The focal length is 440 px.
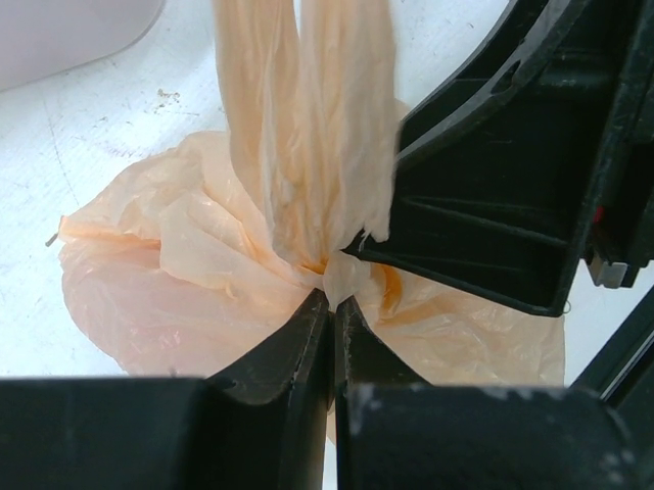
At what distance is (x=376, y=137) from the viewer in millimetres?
135

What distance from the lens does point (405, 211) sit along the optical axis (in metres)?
0.138

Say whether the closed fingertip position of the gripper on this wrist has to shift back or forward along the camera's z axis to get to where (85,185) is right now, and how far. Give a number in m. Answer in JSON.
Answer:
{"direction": "forward", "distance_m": 0.163}

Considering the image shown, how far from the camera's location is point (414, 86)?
0.309m

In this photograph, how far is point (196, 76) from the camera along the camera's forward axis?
31.2 centimetres

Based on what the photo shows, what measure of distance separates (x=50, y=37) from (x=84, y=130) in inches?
2.68

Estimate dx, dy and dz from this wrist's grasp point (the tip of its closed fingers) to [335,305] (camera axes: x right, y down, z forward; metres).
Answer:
(0.000, 0.000, -0.013)

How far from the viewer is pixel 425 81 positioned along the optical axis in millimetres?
310

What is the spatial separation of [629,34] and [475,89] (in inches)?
2.39

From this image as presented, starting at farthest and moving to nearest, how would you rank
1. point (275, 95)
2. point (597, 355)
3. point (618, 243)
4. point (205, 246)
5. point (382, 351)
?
point (597, 355) → point (205, 246) → point (275, 95) → point (618, 243) → point (382, 351)

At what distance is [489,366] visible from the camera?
0.187m

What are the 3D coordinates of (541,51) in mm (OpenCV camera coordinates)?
(48, -43, 96)

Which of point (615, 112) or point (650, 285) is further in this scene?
point (650, 285)

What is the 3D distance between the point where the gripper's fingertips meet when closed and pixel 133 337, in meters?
0.111

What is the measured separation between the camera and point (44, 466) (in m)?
0.030

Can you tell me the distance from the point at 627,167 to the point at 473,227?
0.043 m

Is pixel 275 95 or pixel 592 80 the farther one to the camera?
pixel 275 95

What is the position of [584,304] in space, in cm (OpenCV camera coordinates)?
(18.7, 4.3, 31.0)

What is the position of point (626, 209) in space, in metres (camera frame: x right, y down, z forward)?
(0.082, -0.010, 0.116)

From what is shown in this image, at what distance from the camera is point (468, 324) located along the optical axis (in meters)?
0.184

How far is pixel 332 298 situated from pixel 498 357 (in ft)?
0.309

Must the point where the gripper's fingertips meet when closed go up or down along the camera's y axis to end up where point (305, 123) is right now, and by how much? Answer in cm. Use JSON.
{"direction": "up", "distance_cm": 5.7}

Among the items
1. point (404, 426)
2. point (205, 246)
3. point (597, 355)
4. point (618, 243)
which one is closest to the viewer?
point (404, 426)

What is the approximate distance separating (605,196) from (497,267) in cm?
3.7

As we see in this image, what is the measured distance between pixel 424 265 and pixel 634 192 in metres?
0.062

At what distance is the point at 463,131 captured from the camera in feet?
0.378

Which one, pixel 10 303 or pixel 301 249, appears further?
pixel 10 303
